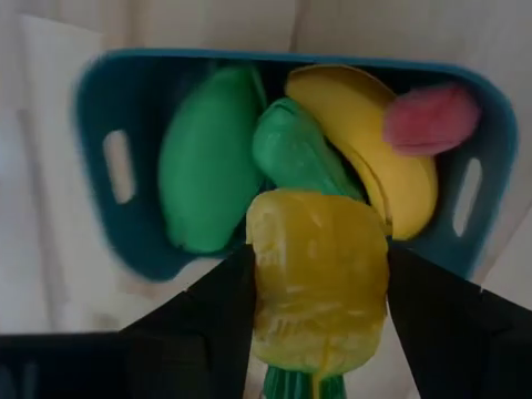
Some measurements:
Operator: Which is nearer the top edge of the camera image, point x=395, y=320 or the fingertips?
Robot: The fingertips.
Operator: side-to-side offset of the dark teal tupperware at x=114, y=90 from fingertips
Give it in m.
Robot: Left: 0.078 m.
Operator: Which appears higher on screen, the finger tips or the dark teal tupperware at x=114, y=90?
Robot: The dark teal tupperware at x=114, y=90.
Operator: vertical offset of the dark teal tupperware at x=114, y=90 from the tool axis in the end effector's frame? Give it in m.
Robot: Up: 0.049 m.
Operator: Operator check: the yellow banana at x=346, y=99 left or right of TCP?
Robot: Right.
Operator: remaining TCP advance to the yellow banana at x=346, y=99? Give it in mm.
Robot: 51 mm.
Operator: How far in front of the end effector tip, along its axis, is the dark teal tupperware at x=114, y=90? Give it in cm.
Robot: 4.9 cm.
